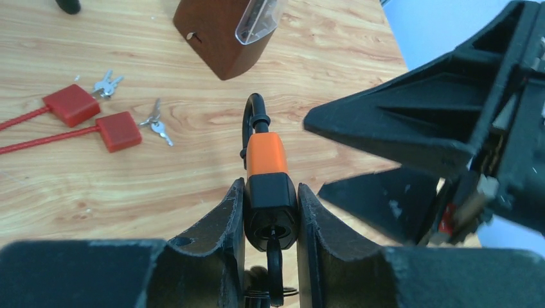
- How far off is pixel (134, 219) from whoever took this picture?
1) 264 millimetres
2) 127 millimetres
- 1)
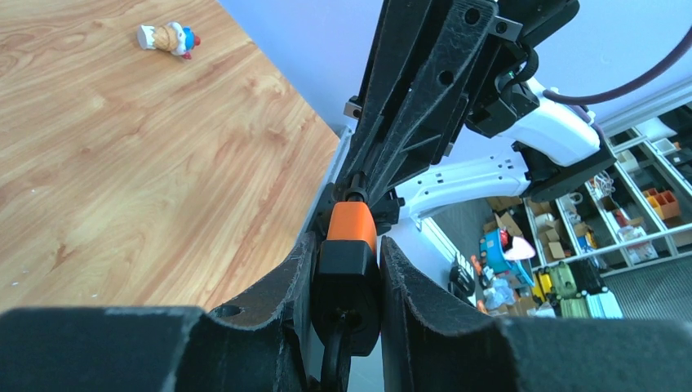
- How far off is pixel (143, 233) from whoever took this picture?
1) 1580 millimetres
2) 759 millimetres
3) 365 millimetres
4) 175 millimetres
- 3)
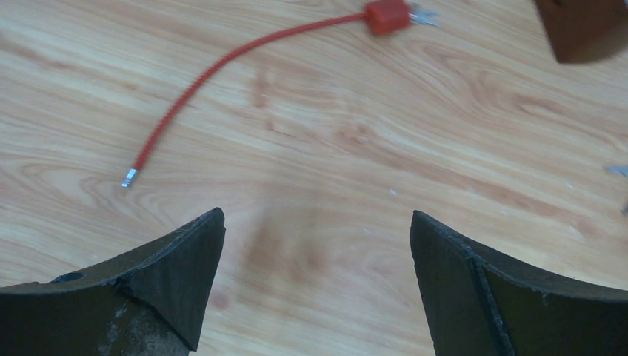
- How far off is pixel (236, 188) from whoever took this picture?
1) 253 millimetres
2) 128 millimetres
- 1)
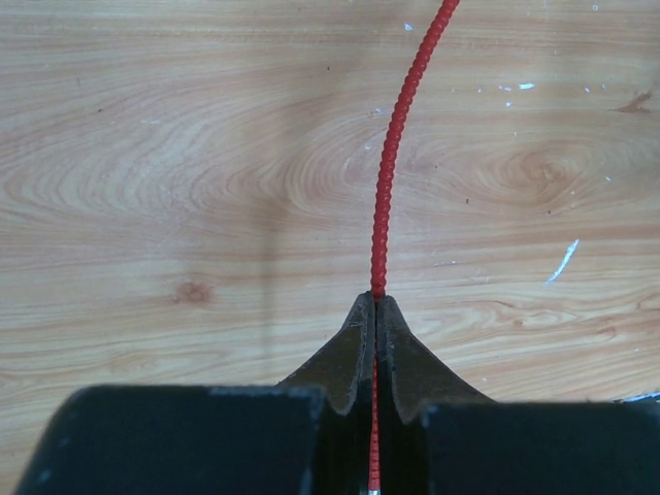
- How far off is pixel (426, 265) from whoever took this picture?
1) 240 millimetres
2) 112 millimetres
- 1)
